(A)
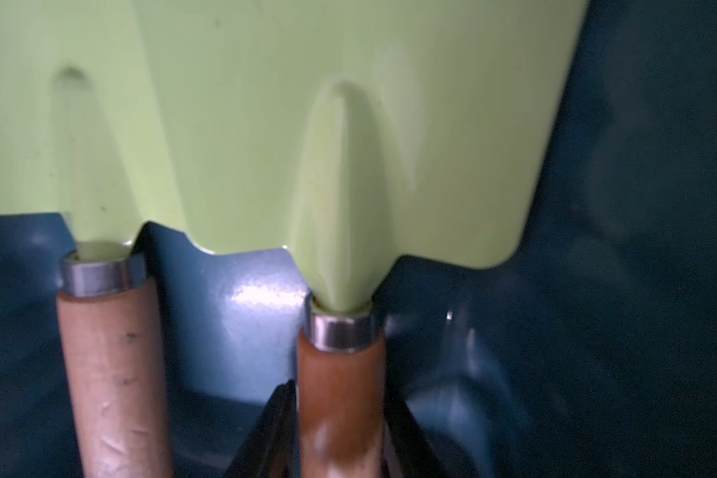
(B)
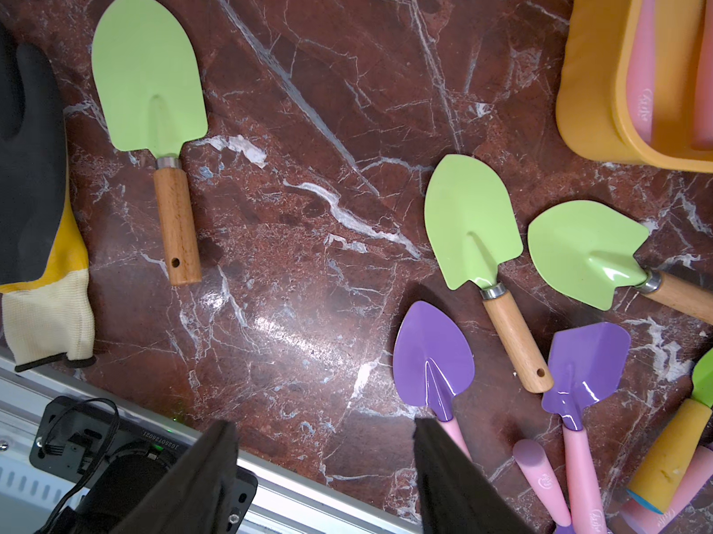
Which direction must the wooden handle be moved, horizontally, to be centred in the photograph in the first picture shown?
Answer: right
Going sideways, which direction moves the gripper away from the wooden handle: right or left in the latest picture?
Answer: right
